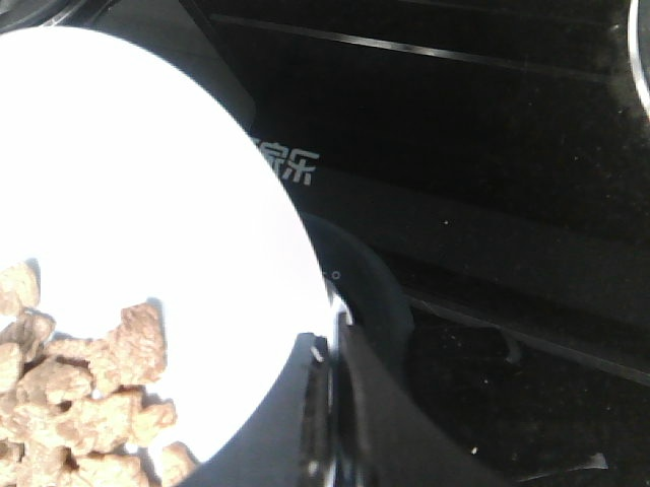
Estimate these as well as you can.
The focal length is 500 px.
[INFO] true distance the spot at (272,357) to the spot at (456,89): 143 mm
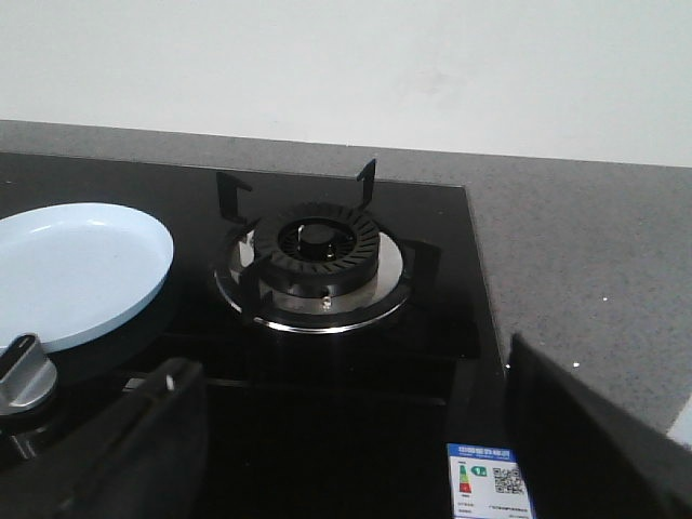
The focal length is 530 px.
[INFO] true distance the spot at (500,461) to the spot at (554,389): 263 mm
